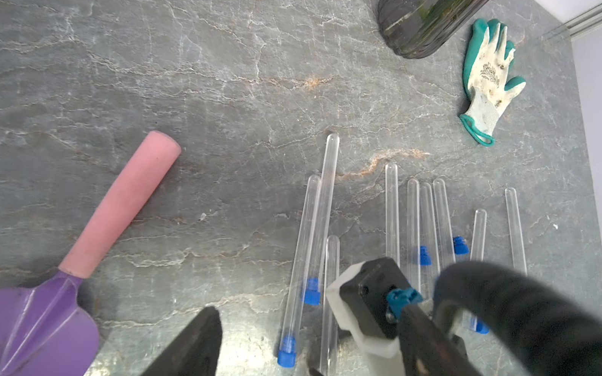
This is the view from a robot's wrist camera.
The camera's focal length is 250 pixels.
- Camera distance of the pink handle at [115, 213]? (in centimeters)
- 17.4 centimeters
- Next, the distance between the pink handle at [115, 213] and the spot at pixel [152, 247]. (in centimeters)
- 3.9 centimeters
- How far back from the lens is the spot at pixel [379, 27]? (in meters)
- 0.327 meters
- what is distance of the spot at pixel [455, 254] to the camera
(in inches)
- 13.1 inches
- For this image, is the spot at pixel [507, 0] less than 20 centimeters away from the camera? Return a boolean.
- false
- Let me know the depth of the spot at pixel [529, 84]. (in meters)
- 0.479 meters
